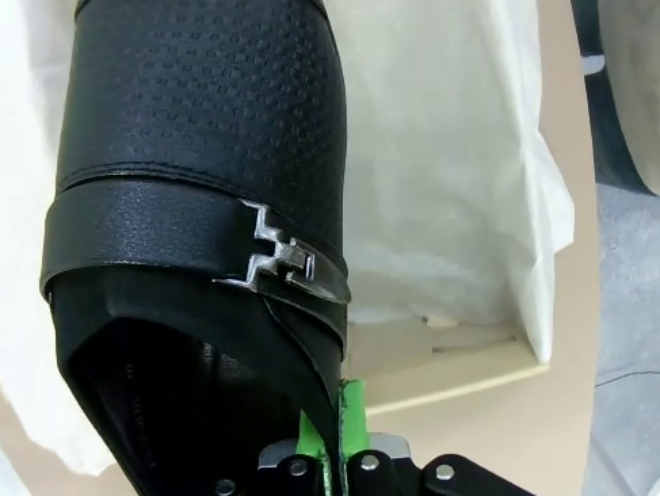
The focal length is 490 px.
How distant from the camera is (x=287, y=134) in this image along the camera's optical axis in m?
0.121

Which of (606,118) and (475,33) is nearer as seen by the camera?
(475,33)

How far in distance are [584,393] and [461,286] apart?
0.628ft

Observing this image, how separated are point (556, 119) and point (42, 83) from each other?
0.315 m

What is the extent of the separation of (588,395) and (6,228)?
48.3 cm

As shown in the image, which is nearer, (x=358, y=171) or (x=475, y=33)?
(x=475, y=33)

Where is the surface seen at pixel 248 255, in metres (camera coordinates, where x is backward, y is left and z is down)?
(-0.105, 0.017, 0.002)

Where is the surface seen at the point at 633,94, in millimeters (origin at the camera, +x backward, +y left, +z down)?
(-381, -281, -144)

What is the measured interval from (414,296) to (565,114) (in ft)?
0.551

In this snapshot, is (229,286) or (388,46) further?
(388,46)

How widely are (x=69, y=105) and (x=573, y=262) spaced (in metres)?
0.344

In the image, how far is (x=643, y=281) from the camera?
128.7 cm

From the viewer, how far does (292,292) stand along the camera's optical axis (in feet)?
0.367

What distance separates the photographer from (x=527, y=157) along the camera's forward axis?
0.665 ft

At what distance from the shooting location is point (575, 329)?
359 mm

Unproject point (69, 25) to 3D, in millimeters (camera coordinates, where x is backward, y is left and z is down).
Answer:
(-201, 128, -109)

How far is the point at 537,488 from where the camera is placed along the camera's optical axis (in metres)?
0.413

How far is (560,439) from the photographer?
394mm

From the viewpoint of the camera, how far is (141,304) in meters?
0.095

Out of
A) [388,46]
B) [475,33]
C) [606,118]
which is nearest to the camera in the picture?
[475,33]

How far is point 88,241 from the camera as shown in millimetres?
96

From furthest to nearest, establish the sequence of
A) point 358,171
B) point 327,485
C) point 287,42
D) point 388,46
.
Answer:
point 358,171
point 388,46
point 287,42
point 327,485

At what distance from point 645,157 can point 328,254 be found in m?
0.437
